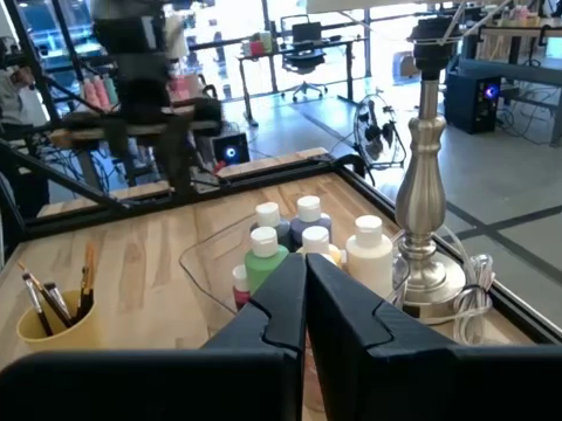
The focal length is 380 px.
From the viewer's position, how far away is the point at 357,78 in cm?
468.1

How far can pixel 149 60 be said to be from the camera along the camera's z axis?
42.4 centimetres

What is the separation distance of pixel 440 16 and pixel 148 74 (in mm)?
317

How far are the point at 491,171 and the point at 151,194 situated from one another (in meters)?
2.554

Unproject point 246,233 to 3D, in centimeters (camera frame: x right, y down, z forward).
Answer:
(-6.6, 4.3, 73.1)

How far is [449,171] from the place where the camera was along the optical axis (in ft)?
9.048

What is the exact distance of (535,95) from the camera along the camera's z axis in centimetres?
314.3

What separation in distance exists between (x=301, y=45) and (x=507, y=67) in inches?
72.20

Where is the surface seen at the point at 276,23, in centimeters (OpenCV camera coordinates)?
(-4.1, -184.6, 375.1)

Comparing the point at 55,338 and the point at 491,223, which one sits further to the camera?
the point at 491,223

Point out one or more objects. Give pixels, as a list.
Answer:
- clear tray [205, 253]

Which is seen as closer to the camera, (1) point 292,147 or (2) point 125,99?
(2) point 125,99

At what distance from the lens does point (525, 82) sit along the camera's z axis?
3.155 m

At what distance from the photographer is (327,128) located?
362.7 centimetres

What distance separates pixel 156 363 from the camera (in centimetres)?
3.5

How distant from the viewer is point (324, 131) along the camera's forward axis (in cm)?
356.3

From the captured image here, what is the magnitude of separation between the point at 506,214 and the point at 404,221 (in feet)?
6.714

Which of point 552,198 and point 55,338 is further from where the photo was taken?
point 552,198
